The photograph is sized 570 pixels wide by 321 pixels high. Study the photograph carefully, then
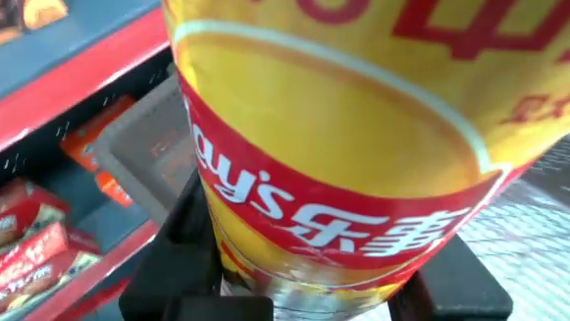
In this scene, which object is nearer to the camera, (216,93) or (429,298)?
(216,93)

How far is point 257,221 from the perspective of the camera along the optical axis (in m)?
0.060

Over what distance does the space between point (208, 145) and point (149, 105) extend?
0.343 meters

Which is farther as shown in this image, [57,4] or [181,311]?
[57,4]

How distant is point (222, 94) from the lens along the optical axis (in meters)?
0.045

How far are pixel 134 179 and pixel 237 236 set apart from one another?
32.1 cm

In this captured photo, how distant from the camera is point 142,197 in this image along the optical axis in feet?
1.126

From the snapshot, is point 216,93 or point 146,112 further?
point 146,112

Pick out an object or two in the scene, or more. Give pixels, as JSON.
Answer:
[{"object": "chip can", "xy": [335, 147]}]

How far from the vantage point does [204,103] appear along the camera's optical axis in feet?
0.159

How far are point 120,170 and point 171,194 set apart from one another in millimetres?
61

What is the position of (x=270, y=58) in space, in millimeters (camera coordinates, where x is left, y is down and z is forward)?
(2, -12, 38)

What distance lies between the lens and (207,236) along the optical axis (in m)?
0.085

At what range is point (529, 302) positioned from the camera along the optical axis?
0.336m

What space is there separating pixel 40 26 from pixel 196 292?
35.8 cm

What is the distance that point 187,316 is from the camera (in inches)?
2.67

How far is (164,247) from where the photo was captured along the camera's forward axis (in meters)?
0.081

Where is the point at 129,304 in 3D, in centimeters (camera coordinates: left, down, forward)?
(3.4, 3.2, 7.0)
